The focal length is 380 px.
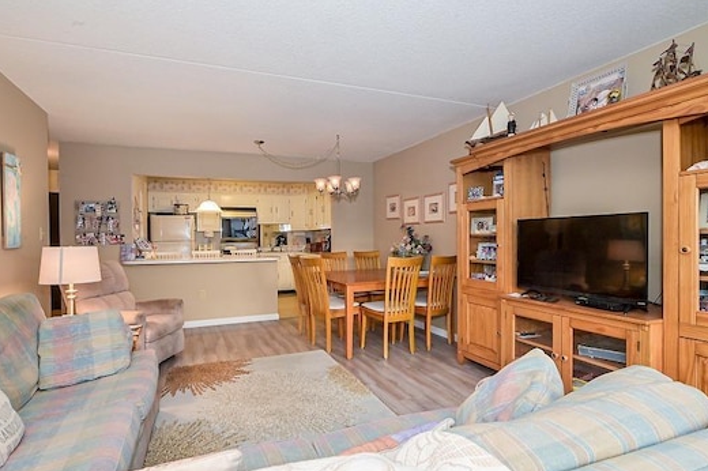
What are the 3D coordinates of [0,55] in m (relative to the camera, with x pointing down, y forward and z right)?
(-1.17, 2.36, -2.29)

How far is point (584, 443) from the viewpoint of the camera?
766 mm

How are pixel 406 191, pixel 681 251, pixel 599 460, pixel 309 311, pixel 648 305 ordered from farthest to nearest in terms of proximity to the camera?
pixel 406 191 → pixel 309 311 → pixel 648 305 → pixel 681 251 → pixel 599 460

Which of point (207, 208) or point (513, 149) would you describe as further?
point (207, 208)

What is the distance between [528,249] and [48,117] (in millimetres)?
4581

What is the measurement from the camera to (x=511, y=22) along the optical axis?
7.31ft

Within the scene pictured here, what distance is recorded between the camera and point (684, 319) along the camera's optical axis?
2.05 m

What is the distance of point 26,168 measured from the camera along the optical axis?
3029 millimetres

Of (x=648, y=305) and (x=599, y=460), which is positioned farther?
(x=648, y=305)

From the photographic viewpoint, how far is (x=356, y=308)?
4084 millimetres

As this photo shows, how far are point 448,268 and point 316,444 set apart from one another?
306 cm

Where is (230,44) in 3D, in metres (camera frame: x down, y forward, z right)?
(-1.19, 2.35, -0.77)

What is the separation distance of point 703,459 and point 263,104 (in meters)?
3.45

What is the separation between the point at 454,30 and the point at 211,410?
114 inches

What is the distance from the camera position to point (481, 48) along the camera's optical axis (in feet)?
8.31

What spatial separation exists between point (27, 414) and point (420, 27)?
2817mm

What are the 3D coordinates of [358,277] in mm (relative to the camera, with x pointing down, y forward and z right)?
(472, 4251, 43)

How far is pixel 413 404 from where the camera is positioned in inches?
107

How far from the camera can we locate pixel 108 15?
6.54 feet

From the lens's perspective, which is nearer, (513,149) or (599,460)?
(599,460)

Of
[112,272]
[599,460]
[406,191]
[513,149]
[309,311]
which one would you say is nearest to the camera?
[599,460]

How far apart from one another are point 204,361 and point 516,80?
3709 mm

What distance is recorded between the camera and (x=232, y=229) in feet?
24.2
